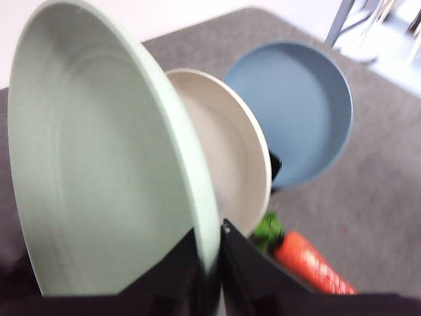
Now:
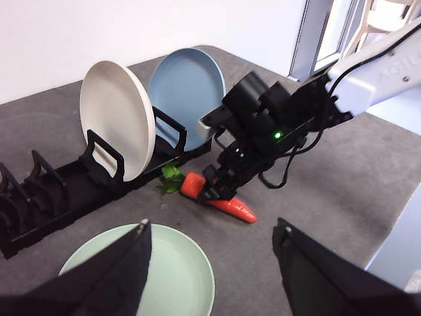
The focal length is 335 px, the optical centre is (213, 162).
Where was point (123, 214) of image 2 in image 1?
hidden
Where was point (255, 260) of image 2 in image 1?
out of view
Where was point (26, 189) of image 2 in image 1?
hidden
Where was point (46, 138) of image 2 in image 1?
hidden
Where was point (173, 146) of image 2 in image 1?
hidden
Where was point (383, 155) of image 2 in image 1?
out of view
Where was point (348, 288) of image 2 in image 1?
on the gripper
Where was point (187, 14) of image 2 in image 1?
out of view
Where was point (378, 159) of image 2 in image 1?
out of view
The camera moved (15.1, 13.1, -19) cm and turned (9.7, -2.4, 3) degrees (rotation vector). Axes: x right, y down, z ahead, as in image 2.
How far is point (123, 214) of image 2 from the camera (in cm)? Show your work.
Match in image 1: hidden, so can't triangulate
Estimated depth ≈ 55.3 cm
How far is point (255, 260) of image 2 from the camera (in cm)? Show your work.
Match in image 1: out of view, so can't triangulate
Estimated depth ≈ 50.3 cm
